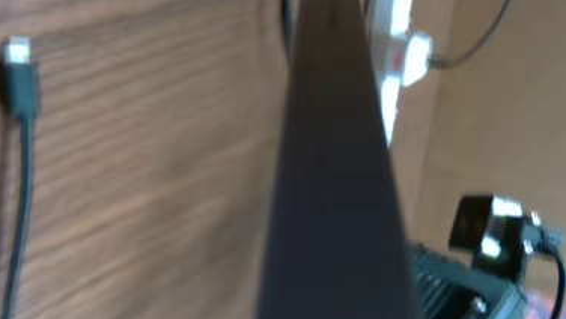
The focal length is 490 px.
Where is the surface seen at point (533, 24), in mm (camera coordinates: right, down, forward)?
(428, -230, 811)

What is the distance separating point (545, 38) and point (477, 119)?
0.181 metres

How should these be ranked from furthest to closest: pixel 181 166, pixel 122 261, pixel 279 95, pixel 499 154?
pixel 499 154 > pixel 279 95 > pixel 181 166 > pixel 122 261

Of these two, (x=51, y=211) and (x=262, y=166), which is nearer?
(x=51, y=211)

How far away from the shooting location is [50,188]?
0.782 feet

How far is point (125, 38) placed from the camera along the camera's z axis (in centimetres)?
25.8

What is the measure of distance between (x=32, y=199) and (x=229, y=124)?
0.496ft

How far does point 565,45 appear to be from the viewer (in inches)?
31.25

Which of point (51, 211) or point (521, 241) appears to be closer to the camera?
point (51, 211)

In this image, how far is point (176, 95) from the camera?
0.298 meters

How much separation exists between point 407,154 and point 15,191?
69.2 cm

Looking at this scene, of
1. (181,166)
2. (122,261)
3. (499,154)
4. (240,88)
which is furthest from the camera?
(499,154)

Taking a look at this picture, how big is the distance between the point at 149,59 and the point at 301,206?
231mm

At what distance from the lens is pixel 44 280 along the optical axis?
0.806 ft

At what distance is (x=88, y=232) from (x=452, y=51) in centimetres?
79.4

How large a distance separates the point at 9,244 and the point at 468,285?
218mm

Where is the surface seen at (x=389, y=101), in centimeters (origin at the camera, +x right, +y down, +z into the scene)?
(12.6, -6.8, 57.6)

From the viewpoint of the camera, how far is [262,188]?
415 mm

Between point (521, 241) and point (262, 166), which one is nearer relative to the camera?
point (521, 241)

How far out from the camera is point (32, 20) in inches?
8.44

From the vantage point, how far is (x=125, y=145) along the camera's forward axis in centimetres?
27.3

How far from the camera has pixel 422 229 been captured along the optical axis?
1034 millimetres

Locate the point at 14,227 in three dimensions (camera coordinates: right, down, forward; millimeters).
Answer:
(-118, 31, 227)
